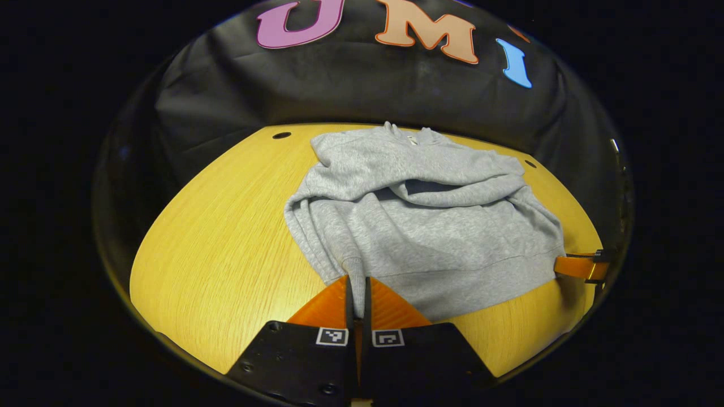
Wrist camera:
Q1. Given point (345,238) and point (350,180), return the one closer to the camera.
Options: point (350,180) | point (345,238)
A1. point (345,238)

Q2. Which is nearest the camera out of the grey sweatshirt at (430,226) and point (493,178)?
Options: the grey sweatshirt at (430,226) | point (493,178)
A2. the grey sweatshirt at (430,226)

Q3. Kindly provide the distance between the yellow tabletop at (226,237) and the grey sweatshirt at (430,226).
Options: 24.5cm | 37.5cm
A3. 24.5cm

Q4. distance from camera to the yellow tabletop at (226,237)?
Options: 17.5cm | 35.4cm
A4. 17.5cm

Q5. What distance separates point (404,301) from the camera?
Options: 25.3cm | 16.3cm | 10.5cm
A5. 10.5cm

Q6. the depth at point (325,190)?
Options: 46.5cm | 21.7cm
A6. 21.7cm

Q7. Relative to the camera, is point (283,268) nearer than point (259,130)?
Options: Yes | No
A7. Yes

